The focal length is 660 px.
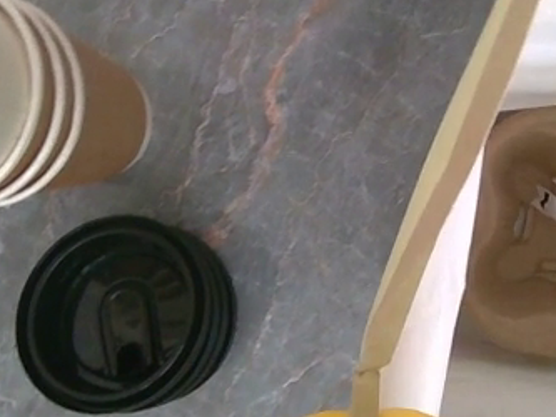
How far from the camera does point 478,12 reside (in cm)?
31.5

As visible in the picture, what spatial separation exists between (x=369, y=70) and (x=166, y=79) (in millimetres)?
110

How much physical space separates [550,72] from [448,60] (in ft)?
0.453

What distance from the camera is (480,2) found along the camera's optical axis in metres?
0.315

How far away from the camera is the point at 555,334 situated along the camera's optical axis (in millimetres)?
254

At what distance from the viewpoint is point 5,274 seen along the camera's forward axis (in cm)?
38.8

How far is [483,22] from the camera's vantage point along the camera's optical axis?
31.4cm

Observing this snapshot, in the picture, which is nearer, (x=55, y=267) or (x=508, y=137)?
(x=508, y=137)

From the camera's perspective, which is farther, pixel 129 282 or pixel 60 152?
pixel 129 282

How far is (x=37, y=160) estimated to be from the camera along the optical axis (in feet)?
0.855

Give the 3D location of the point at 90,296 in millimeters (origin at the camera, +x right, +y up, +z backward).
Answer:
(-88, -41, -325)

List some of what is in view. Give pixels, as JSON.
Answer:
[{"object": "bag", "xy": [453, 194]}]

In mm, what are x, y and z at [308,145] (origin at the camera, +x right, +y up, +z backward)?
(16, 32, -340)

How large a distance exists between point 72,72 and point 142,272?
0.332 feet

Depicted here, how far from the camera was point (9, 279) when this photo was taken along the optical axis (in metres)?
0.388

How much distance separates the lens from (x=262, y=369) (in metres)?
0.351

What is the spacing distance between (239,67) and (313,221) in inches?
3.52
